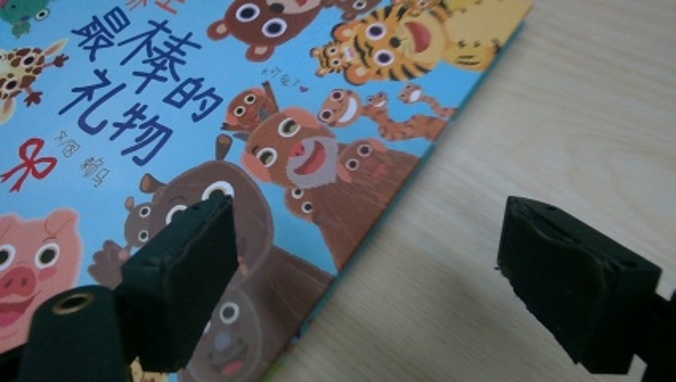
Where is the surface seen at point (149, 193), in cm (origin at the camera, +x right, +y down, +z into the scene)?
(-7.0, 0.1, 12.9)

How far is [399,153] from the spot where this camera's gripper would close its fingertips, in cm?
3.2

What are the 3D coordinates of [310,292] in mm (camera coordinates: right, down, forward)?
(-9, 35, 119)

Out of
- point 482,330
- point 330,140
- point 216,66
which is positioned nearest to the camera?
point 482,330

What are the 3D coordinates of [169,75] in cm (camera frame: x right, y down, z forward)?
(-7.9, -5.4, 16.2)

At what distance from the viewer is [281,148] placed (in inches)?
5.43

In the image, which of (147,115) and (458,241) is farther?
(147,115)

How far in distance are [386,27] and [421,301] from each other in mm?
117

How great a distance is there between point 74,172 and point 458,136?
0.521 ft

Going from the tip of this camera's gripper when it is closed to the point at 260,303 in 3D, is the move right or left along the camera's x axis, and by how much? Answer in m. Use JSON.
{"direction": "left", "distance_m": 0.034}

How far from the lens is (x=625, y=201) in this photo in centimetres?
12.4

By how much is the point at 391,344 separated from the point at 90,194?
126 mm

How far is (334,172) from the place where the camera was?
5.18 inches

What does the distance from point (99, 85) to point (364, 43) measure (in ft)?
0.419

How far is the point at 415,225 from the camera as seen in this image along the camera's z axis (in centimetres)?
12.9

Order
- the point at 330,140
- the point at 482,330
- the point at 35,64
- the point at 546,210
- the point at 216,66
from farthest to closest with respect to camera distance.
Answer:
the point at 35,64, the point at 216,66, the point at 330,140, the point at 482,330, the point at 546,210

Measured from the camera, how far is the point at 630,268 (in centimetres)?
5.8

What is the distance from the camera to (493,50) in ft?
0.489

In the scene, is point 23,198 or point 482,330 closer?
point 482,330

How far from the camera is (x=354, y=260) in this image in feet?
0.411

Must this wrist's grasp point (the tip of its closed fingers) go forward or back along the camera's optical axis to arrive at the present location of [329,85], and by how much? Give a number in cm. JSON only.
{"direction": "forward", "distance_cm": 3.4}

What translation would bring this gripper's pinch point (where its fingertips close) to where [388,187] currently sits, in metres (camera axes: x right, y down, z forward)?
(0.010, -0.008, 0.017)

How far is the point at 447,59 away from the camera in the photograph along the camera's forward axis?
145 mm

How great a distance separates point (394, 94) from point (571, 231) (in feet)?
0.289

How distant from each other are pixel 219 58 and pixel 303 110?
0.177 feet

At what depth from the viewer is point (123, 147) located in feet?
0.474

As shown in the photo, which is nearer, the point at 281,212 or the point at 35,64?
the point at 281,212
